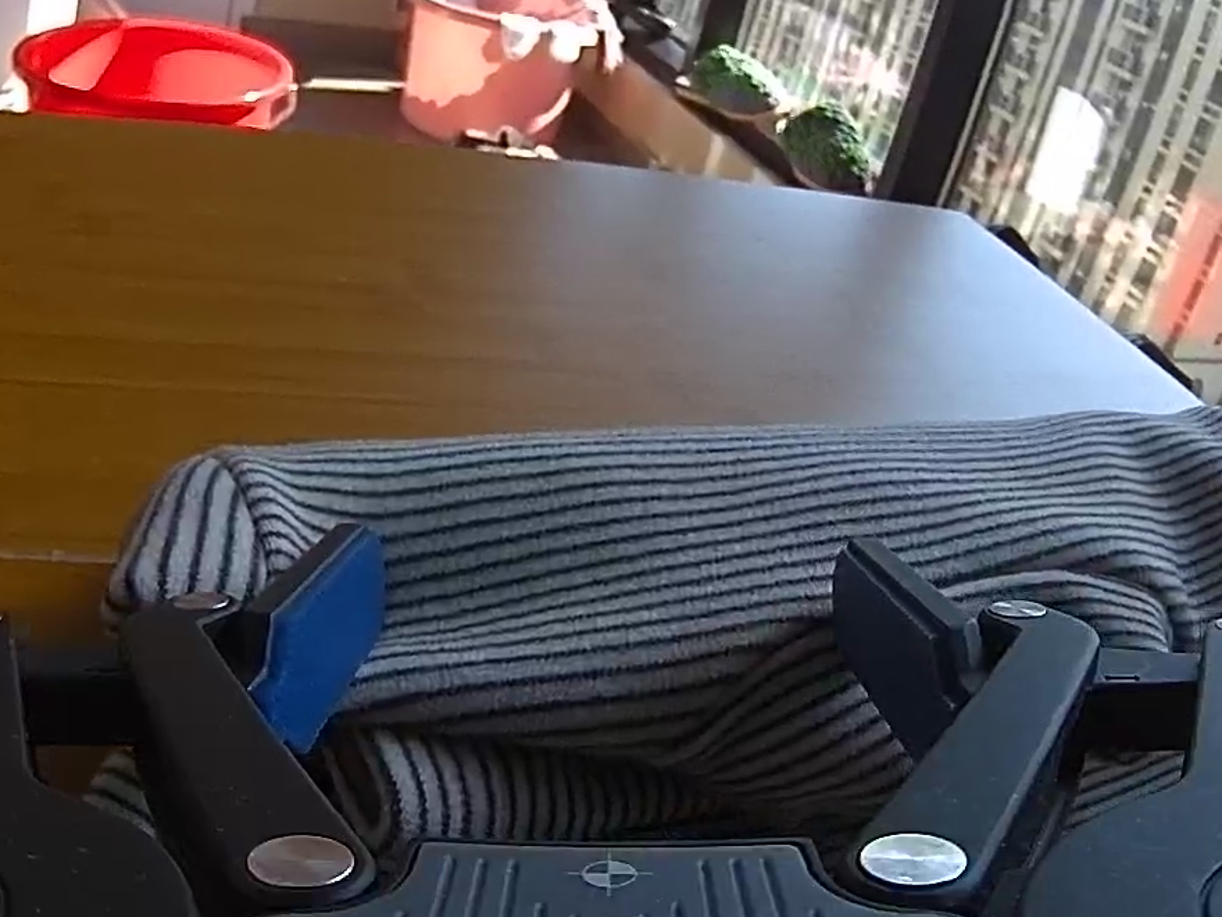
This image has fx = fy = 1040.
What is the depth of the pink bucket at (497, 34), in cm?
209.4
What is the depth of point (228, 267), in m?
0.312
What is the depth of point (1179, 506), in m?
0.184
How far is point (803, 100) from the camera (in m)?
1.825
